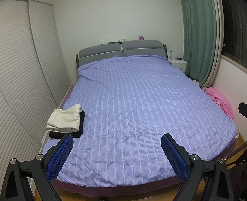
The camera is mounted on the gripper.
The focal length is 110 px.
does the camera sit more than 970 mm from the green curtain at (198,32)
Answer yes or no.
yes
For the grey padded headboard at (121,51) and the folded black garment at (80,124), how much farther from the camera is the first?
roughly 1276 mm
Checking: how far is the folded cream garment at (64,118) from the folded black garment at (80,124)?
roughly 133 mm
